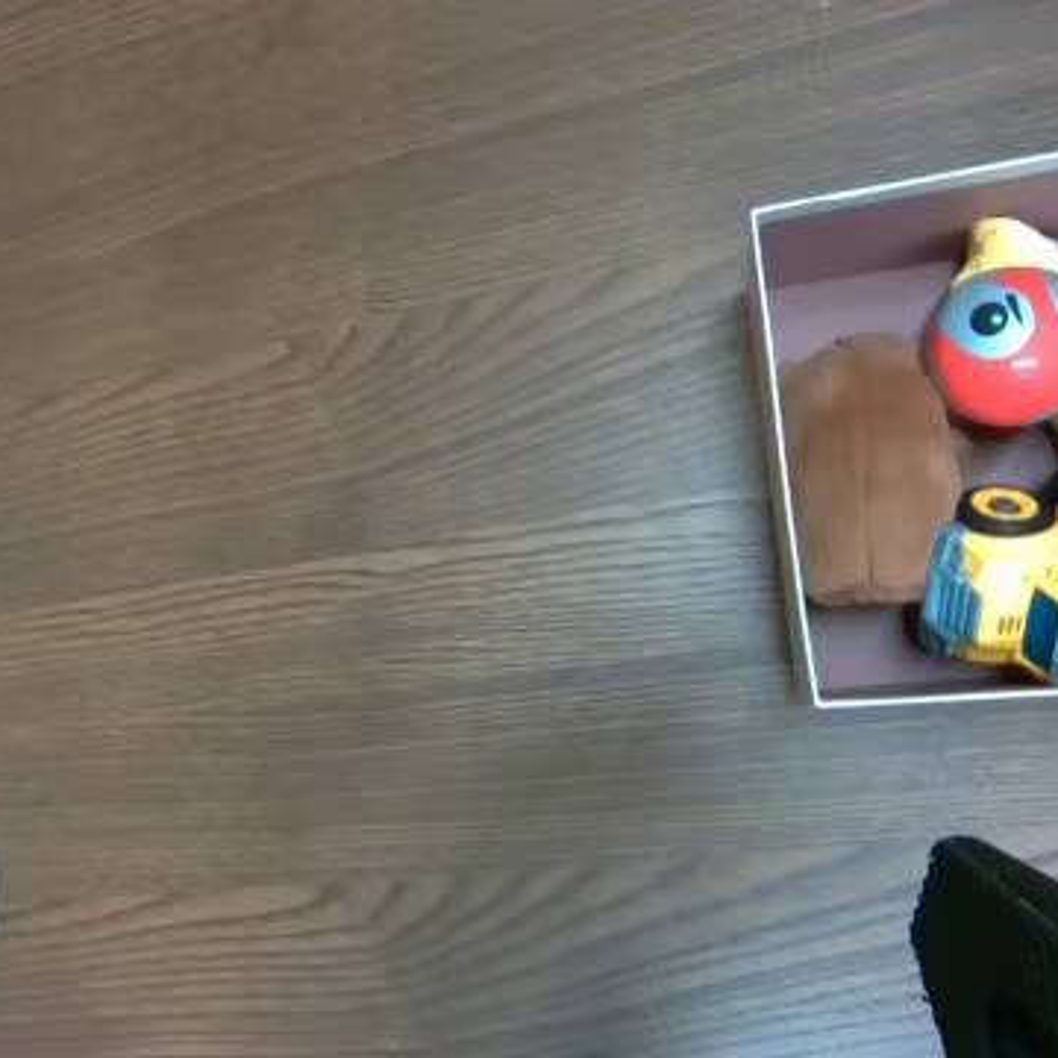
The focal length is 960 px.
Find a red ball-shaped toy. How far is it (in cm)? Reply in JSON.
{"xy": [1021, 336], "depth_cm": 33.4}
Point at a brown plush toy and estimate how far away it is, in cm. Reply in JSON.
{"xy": [862, 409], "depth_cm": 35.6}
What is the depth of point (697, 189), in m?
0.47
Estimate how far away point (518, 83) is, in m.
0.50
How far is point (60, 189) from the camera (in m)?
0.57
